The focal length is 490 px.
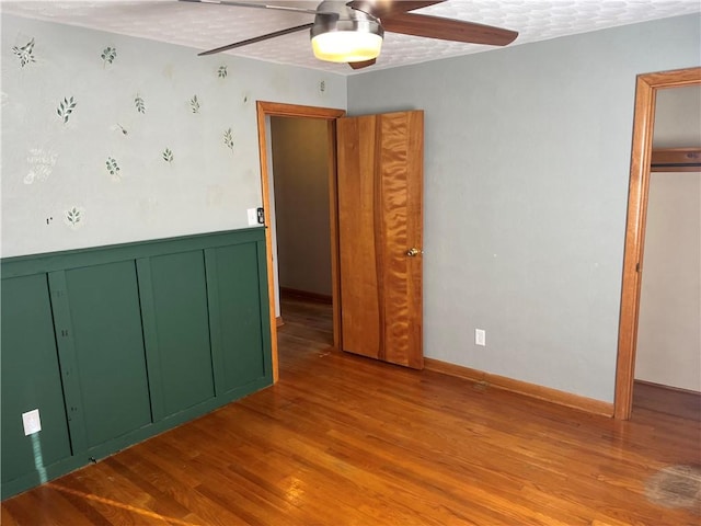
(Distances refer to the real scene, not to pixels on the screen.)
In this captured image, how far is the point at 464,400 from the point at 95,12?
10.2 ft

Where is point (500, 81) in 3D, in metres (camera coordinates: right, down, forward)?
(1.00, -1.21, 3.24)

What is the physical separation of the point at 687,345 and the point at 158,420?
354 centimetres

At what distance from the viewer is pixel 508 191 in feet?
10.8

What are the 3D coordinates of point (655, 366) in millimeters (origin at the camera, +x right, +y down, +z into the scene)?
(2182, 741, 3477)

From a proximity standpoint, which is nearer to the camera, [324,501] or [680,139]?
[324,501]

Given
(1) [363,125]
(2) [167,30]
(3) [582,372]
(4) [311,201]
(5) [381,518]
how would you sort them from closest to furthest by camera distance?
(5) [381,518] < (2) [167,30] < (3) [582,372] < (1) [363,125] < (4) [311,201]

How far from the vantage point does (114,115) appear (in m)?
2.68

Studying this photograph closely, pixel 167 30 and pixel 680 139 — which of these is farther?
pixel 680 139

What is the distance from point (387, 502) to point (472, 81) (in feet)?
8.86

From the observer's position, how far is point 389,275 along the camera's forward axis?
3.87 metres

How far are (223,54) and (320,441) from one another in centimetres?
251

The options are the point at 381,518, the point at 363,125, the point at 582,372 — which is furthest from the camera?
the point at 363,125

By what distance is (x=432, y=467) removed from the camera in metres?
2.58

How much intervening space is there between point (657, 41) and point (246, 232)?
2.71 metres

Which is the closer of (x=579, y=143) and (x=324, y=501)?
(x=324, y=501)

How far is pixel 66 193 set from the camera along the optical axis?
2.53 m

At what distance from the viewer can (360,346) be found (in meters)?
4.15

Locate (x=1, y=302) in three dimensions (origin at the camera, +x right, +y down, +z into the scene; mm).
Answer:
(-1667, 191, 2322)

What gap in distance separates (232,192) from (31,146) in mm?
1211

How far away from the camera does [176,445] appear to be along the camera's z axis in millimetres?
2869

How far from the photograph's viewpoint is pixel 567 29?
110 inches

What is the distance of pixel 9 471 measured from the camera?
2.41m
